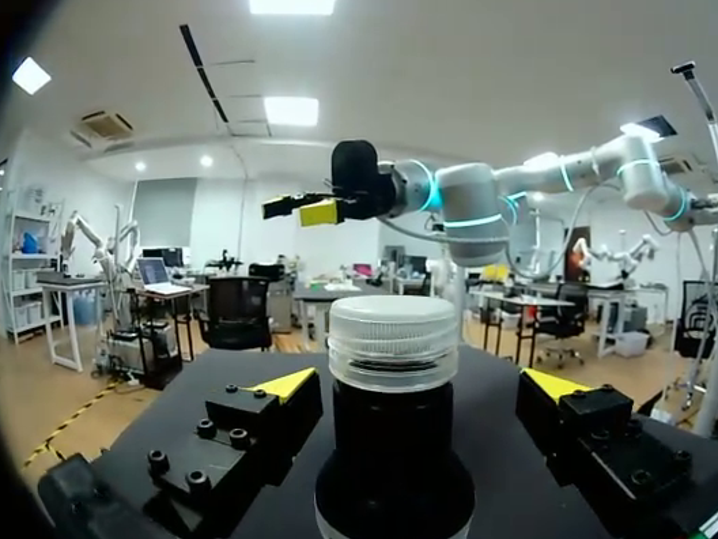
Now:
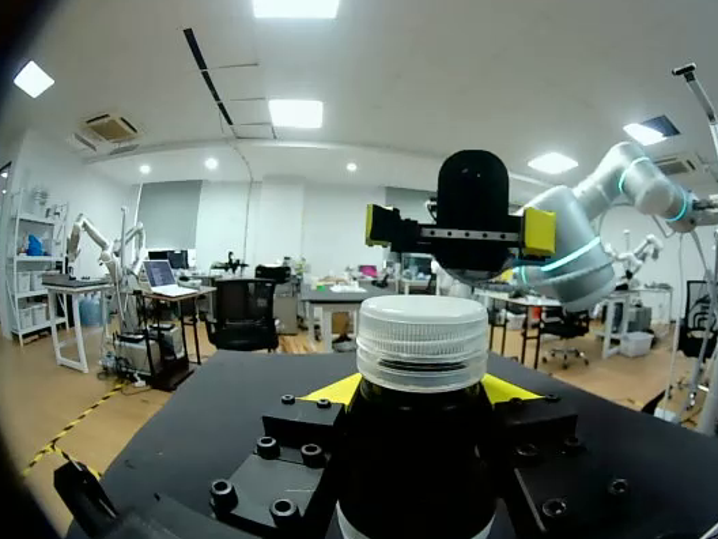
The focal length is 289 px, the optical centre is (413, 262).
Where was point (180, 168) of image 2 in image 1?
[175, 165]
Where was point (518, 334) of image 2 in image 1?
[513, 333]
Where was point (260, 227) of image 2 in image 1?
[255, 225]
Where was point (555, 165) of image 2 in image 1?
[550, 164]
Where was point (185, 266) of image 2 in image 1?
[180, 264]
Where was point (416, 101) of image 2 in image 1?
[412, 99]
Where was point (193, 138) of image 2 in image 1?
[189, 135]
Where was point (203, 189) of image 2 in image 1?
[198, 187]
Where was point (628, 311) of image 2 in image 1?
[624, 310]
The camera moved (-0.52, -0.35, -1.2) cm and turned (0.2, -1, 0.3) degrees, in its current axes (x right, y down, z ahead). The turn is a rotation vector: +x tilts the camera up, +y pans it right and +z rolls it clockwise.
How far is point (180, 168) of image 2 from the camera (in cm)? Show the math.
Match in image 1: (175, 165)
Lens distortion: too large to triangulate
Depth by eye ≈ 252.5 cm
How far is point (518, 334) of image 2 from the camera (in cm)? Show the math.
Match in image 1: (513, 333)
Lens distortion: too large to triangulate
Depth by eye ≈ 377.8 cm
